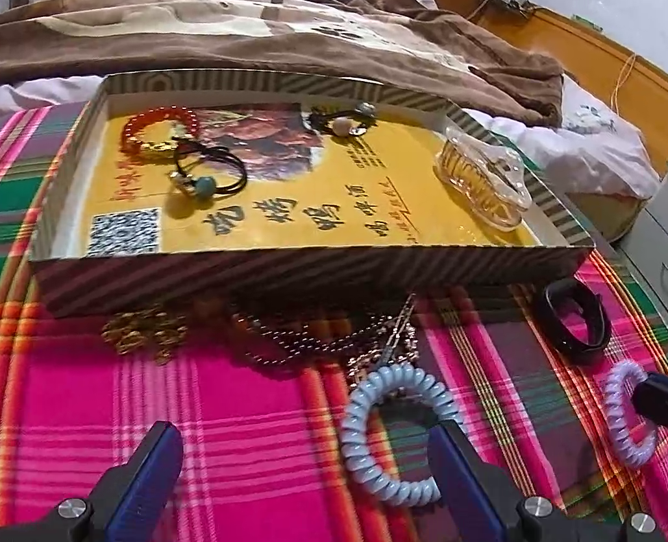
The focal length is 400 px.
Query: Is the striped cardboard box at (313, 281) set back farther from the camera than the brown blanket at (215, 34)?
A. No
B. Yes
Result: A.
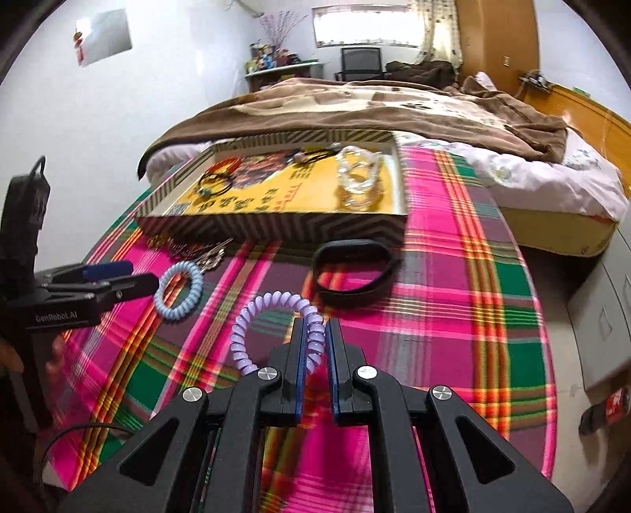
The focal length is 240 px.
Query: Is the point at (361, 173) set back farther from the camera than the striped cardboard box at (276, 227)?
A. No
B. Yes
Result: B.
